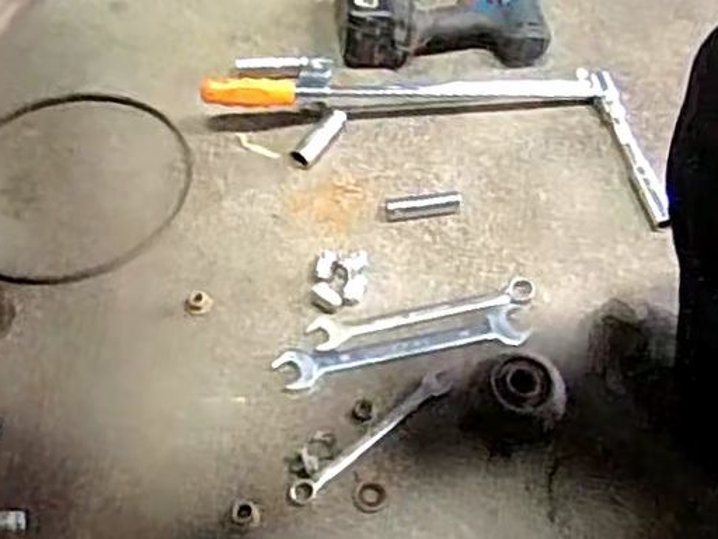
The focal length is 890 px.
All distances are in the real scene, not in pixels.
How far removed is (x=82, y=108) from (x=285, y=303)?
32.9 centimetres

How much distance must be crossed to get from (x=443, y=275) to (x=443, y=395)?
140 millimetres

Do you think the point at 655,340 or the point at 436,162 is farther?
the point at 436,162

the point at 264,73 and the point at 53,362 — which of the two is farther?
the point at 264,73

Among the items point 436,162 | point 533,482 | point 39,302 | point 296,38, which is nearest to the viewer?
point 533,482

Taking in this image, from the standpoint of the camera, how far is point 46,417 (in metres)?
0.80

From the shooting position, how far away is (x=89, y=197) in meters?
0.94

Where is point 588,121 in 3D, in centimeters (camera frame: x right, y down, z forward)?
(26.4, -17.1, 102.0)

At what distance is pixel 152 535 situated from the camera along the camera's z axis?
0.74 m

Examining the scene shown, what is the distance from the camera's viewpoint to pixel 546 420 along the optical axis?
79.4 centimetres

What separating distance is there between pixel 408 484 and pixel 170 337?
0.858 ft

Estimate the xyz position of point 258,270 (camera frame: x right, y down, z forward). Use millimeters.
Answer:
(-99, 1, 894)

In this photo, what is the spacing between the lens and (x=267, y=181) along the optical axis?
3.144 feet

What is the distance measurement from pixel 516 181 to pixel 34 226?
1.650 ft

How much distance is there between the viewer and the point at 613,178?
38.42 inches

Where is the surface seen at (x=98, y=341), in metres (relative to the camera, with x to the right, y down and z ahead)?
(-0.242, 0.067, 0.848)

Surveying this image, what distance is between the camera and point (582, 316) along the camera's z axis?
2.864 feet

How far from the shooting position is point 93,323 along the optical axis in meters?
0.86

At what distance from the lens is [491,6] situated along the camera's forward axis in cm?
105.2

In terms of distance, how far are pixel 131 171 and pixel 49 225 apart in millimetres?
99

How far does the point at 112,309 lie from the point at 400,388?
0.28 metres

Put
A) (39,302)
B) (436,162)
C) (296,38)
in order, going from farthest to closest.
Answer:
(296,38)
(436,162)
(39,302)

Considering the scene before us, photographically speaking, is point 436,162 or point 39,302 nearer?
point 39,302
